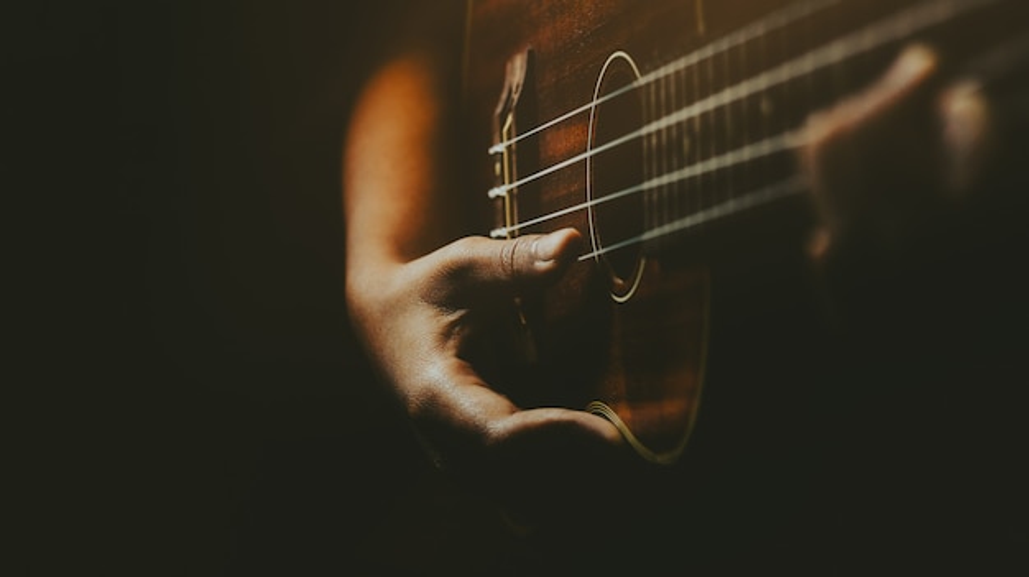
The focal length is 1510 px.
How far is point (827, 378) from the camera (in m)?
0.355
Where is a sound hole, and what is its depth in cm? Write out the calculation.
Position in the image: (617, 178)
Edges: (617, 53), (617, 300)
Size in pixels = 300 − 53 = 247 px
Real size ≈ 7.0 cm
Depth = focal length × real size ÷ size in pixels = 1510 × 7.0 ÷ 247 = 42.8 cm
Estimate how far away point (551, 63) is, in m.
0.474
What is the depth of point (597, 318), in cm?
44.5
